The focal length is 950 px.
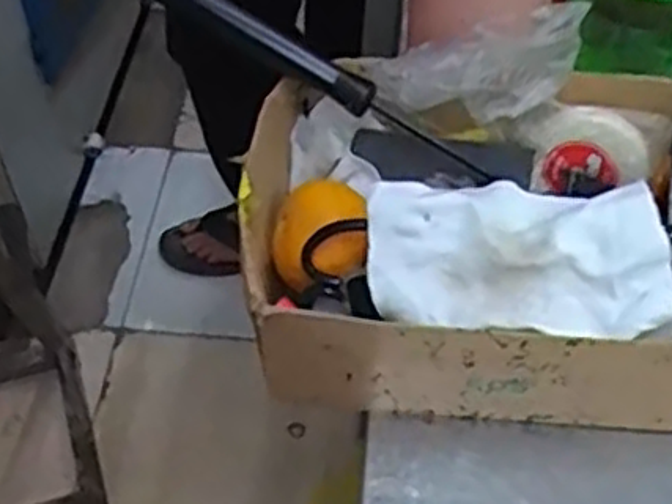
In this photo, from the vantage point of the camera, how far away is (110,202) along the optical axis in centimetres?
156.6

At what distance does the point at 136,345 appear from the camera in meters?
1.411

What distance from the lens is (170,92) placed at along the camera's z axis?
73.10 inches

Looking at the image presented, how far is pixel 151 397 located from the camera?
135.4cm

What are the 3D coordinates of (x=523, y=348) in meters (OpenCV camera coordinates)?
(0.096, 0.050, 0.484)

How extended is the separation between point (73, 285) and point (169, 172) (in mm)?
253

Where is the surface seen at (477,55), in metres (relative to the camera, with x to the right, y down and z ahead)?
(0.081, -0.112, 0.536)

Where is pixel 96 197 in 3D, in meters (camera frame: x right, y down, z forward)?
(-0.404, -0.092, 1.610)

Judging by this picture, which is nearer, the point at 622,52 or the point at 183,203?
the point at 622,52

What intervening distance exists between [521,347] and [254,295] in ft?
0.462

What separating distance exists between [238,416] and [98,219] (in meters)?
0.428

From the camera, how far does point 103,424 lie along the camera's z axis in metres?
1.334

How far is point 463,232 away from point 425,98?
99 mm

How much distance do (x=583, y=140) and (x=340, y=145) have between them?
154 millimetres

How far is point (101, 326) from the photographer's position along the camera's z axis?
1.437 metres

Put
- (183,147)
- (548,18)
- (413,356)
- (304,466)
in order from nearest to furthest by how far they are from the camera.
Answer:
1. (413,356)
2. (548,18)
3. (304,466)
4. (183,147)

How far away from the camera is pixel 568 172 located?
1.972 feet

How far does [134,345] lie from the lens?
4.626 feet

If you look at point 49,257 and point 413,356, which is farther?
point 49,257

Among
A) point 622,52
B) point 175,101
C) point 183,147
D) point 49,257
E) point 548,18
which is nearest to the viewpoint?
point 548,18

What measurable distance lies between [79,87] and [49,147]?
0.101 metres

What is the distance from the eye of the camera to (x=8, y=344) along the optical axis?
139.6 centimetres
